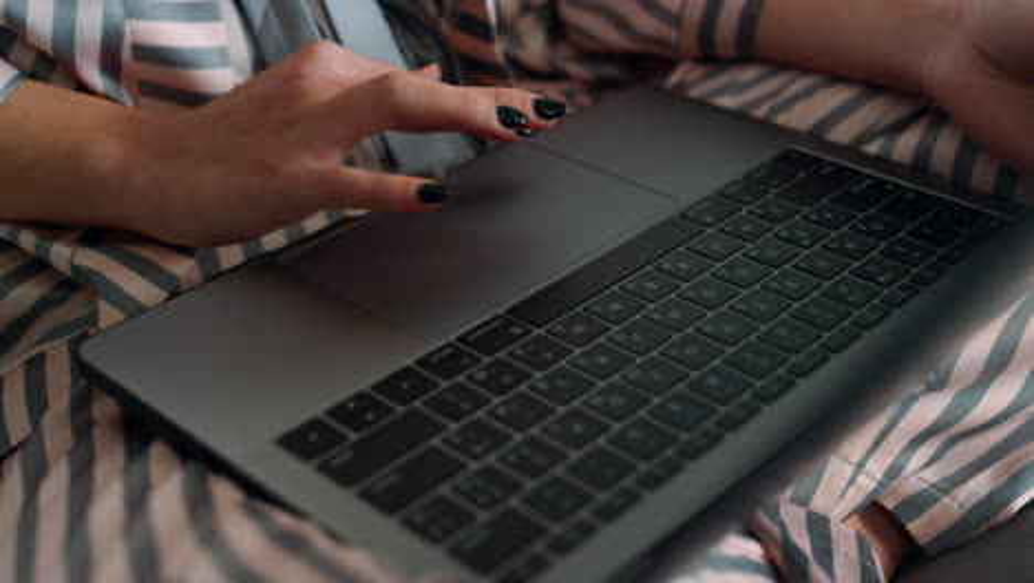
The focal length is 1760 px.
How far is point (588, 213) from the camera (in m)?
0.692
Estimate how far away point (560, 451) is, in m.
0.571
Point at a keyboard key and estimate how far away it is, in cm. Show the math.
Position in the image: (604, 272)
Edge pixels: (518, 319), (692, 224)
Span in pixels = √((692 - 518)² + (319 - 224)²) = 198 px
Real span ≈ 7.4 cm
Depth = focal length · real span / span in pixels = 1760 · 7.4 / 198 = 65.8 cm
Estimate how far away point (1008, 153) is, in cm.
71.0
